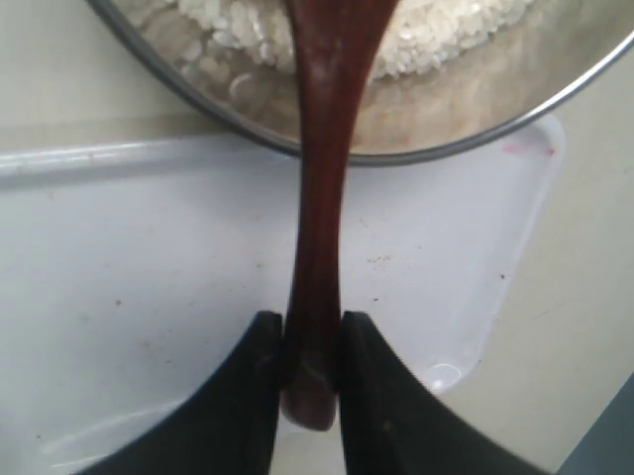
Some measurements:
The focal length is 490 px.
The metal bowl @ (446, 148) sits 11.3cm from the camera.
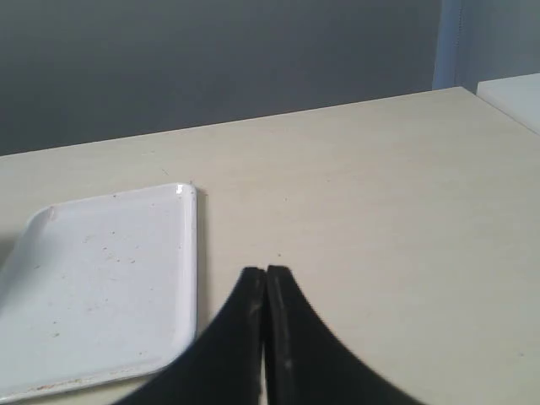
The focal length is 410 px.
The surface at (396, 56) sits 91.2cm from the camera.
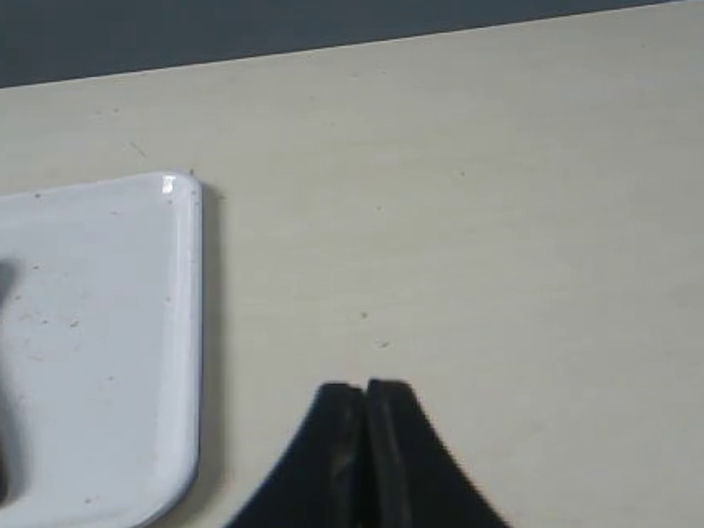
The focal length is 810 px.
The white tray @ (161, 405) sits 36.0cm from the camera.
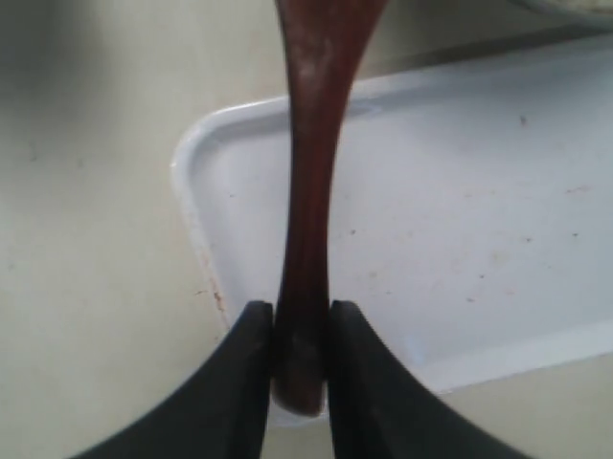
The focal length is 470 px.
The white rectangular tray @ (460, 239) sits 23.3cm from the camera.
